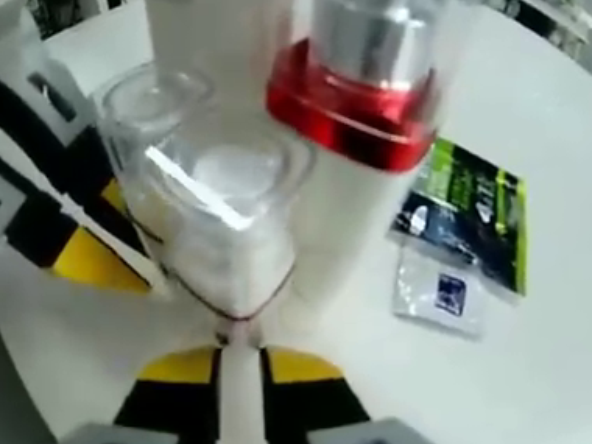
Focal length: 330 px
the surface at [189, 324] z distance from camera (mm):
154
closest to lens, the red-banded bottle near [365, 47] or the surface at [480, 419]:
red-banded bottle near [365, 47]
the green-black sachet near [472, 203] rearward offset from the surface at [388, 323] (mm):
50
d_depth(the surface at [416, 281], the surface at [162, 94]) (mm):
112
